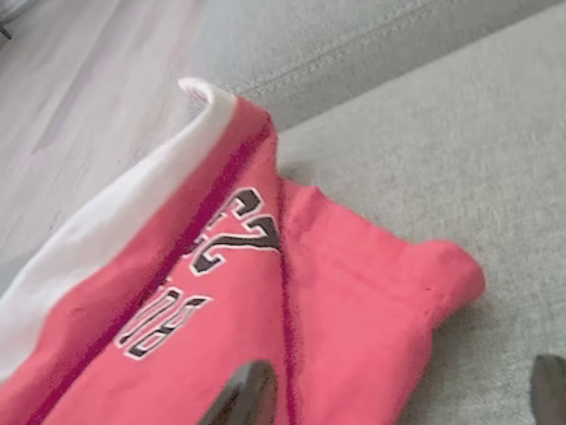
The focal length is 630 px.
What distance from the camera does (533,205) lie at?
0.157 m

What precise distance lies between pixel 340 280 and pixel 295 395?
3.6cm

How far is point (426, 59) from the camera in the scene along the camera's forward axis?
38.8 cm

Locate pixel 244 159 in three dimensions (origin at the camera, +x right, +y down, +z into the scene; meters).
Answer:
(-0.013, -0.018, 0.234)

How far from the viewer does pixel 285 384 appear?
0.149 meters

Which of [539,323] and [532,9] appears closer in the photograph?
[539,323]

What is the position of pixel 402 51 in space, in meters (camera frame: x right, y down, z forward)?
(0.073, -0.096, 0.393)

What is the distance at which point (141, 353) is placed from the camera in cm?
17.5

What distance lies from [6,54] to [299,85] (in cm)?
258.5

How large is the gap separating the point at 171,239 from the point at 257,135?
5.4 cm

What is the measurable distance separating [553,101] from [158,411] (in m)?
0.143

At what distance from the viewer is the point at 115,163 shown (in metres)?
1.412

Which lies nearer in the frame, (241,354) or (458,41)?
(241,354)

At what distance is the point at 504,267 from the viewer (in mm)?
148

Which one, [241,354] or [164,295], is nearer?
[241,354]

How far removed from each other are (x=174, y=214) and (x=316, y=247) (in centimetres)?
5.2

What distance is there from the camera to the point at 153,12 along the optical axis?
2.011 m

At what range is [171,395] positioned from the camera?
0.155 m

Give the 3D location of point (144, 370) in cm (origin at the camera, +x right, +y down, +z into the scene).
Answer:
(-3.6, 4.2, 16.8)

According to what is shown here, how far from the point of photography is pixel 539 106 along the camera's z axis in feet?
0.625

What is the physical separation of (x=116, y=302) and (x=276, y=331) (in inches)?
2.47

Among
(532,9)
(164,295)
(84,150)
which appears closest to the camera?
(164,295)

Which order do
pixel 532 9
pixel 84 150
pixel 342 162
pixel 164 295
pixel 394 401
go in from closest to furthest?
pixel 394 401
pixel 164 295
pixel 342 162
pixel 532 9
pixel 84 150
